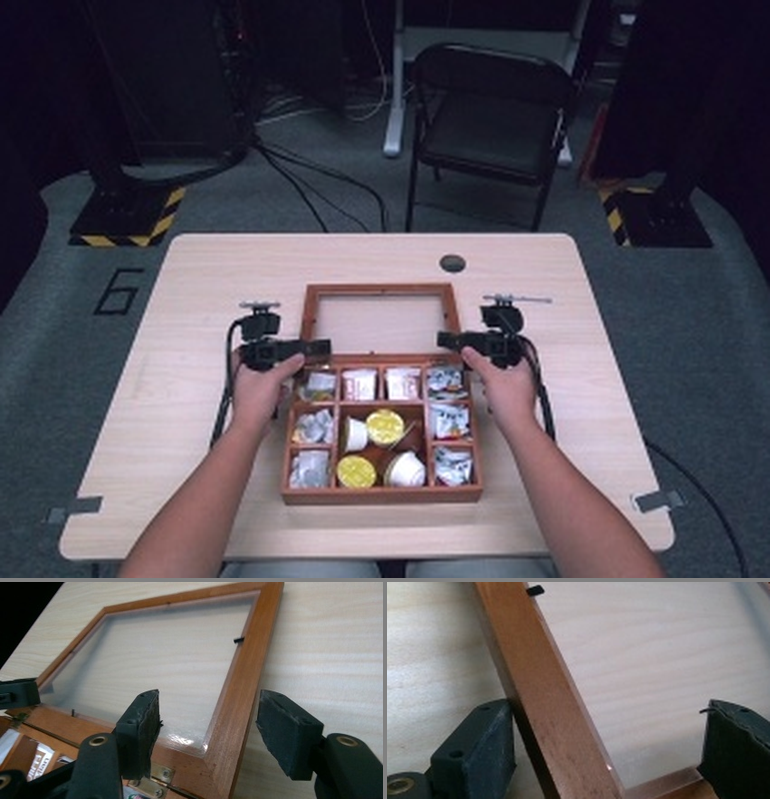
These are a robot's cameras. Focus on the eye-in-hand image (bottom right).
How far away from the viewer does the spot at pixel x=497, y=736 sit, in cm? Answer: 8.0 centimetres
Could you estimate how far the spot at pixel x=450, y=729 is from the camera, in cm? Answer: 11.4 centimetres
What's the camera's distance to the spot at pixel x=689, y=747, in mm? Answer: 170 millimetres
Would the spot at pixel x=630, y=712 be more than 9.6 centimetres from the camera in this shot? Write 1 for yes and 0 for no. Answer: 1
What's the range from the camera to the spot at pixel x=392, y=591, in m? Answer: 0.125 metres
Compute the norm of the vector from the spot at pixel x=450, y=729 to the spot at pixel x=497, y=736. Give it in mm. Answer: 42 millimetres
